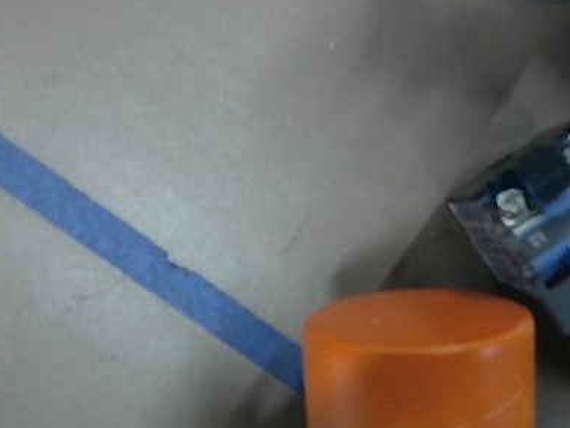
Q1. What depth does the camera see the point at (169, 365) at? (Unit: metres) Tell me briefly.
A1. From the lens, the point at (169, 365) is about 0.167 m away.

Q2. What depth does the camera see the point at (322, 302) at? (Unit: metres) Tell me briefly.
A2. From the lens, the point at (322, 302) is about 0.166 m away.

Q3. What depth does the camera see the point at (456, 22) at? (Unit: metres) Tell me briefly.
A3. From the lens, the point at (456, 22) is about 0.159 m away.

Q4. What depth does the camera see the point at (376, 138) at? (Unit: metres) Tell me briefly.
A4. From the lens, the point at (376, 138) is about 0.161 m away.

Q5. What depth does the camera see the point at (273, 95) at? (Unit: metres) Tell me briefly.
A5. From the lens, the point at (273, 95) is about 0.160 m away.

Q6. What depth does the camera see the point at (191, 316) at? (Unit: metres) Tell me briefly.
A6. From the lens, the point at (191, 316) is about 0.166 m away.

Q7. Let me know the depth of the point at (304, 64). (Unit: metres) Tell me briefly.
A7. Relative to the camera, the point at (304, 64) sits at a depth of 0.159 m.

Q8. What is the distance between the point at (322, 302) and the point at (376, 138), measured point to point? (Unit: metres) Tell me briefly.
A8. The real-world distance between the point at (322, 302) and the point at (376, 138) is approximately 0.042 m.

